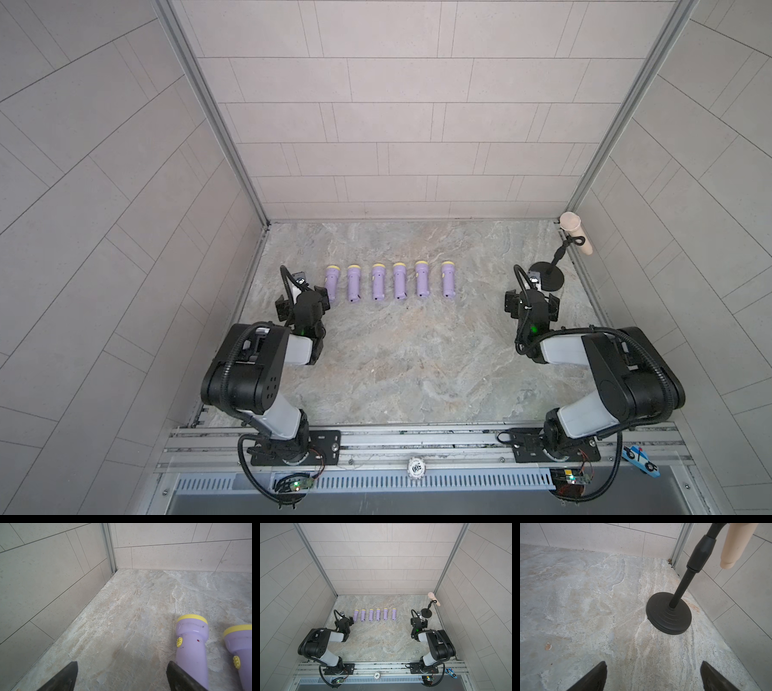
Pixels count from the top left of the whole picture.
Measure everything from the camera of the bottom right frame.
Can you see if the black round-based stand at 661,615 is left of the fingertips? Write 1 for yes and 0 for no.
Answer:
0
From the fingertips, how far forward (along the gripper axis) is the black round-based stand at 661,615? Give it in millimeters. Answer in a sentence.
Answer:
Looking down the gripper's axis, the fingertips are behind the black round-based stand at 661,615 by 129 mm.
